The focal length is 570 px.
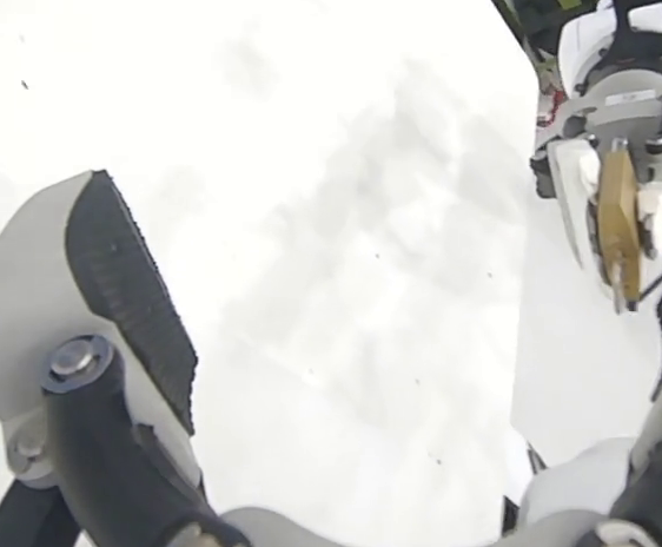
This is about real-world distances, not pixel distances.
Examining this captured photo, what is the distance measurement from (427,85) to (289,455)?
0.33 m

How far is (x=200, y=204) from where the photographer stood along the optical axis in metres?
0.29

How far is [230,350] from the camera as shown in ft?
0.92

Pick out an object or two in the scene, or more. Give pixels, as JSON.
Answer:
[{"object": "small silvery key", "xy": [621, 287]}]

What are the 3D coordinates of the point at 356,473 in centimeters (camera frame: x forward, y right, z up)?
(31.8, 1.4, -10.6)

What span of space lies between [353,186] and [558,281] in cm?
199.1

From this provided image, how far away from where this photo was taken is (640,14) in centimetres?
26.6

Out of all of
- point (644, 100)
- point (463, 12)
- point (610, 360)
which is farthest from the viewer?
point (610, 360)

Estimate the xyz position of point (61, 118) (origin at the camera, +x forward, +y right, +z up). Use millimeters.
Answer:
(247, -112, 65)

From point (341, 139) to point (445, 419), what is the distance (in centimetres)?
20.1

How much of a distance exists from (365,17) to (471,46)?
0.19 metres

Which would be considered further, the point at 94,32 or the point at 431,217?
the point at 431,217

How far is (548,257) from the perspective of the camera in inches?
83.94

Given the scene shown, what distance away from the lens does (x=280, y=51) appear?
35.4 centimetres

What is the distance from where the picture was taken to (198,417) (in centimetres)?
26.2

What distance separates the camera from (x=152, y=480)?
0.07m

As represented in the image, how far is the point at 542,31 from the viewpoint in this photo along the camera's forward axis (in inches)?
73.29

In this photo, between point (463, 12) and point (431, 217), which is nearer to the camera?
point (431, 217)
